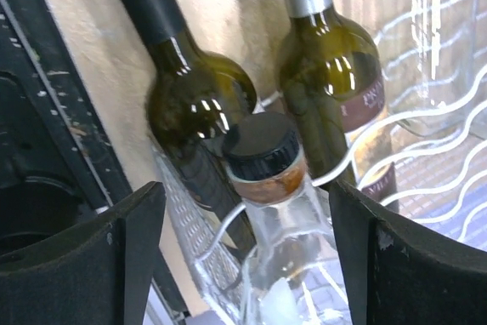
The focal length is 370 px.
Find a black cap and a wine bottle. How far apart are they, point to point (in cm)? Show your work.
Black cap: at (260, 148), depth ≈ 12.8 cm
Wine bottle: at (327, 61), depth ≈ 23.5 cm
Difference in the image plane ≈ 7.2 cm
Depth difference = 23.5 - 12.8 = 10.7 cm
Straight-line distance = √(difference in the image plane² + depth difference²) = √(7.2² + 10.7²) = 12.9 cm
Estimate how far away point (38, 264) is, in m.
0.065
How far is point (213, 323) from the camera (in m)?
0.478
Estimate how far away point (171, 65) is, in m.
0.209
